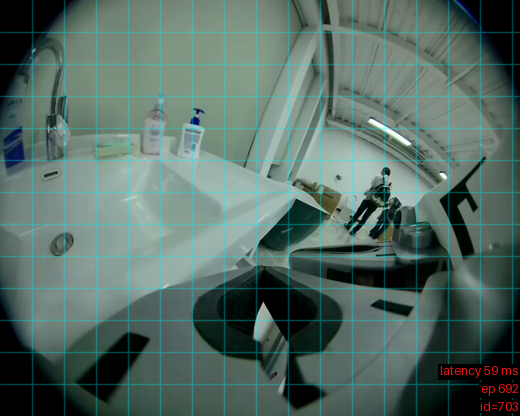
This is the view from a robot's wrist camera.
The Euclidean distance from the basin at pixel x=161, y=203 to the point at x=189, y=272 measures 248 mm.
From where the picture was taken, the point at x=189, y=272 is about 66 mm away.
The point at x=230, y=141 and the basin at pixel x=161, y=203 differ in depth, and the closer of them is the basin at pixel x=161, y=203.
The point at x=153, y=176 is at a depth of 257 mm.
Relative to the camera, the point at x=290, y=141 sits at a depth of 1924 mm.
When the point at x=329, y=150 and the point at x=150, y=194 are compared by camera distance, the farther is the point at x=329, y=150.
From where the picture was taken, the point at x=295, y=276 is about 82 mm away.
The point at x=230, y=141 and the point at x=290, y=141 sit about 1385 mm from each other.
